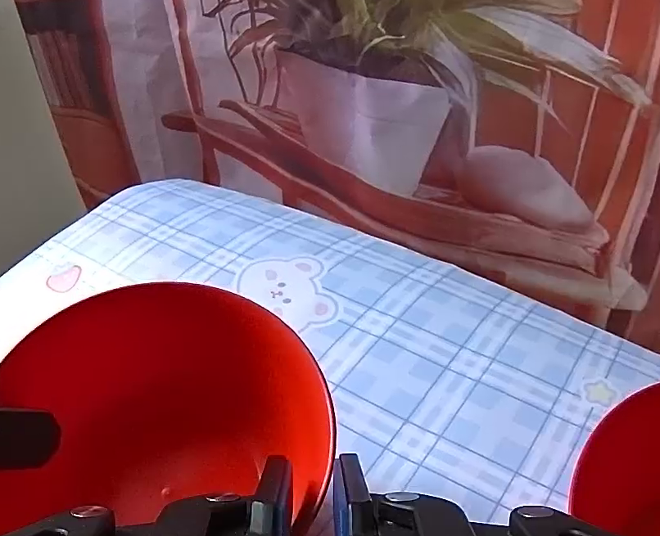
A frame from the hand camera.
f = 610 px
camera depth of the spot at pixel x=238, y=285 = 335 millimeters
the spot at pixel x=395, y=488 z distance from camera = 230 millimeters
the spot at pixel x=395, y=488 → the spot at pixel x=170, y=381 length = 100 millimeters
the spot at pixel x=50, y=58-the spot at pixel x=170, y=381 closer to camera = the spot at pixel x=170, y=381
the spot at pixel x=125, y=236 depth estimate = 385 millimeters
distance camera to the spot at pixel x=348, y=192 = 477 millimeters
